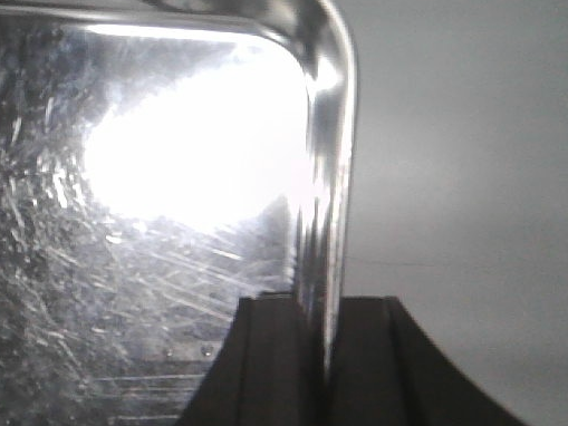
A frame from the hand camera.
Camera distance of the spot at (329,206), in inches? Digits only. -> 5.9
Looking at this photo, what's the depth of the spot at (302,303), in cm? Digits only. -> 13.4
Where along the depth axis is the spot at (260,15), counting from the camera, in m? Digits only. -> 0.125
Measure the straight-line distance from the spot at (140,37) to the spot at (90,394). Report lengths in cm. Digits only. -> 8.5
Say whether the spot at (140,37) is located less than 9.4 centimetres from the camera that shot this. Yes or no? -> No
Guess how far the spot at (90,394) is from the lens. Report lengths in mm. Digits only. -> 135
